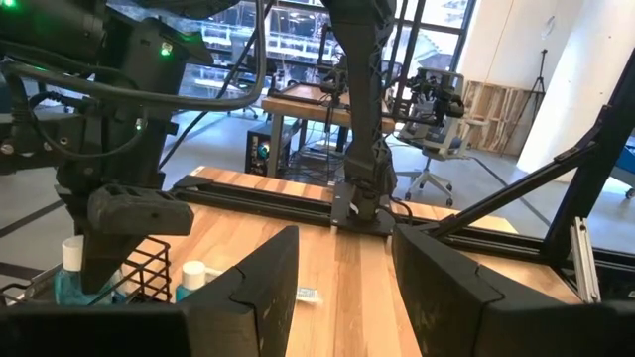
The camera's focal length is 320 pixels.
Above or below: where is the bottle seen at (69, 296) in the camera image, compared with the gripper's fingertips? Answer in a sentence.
In the camera image, the bottle seen at (69, 296) is below the gripper's fingertips.
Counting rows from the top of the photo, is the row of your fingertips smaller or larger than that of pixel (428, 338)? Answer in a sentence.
The row number is smaller for the fingertips.
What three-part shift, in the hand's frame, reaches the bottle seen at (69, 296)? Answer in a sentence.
20.8 cm to the left, 11.5 cm down and 10.8 cm forward to get there.
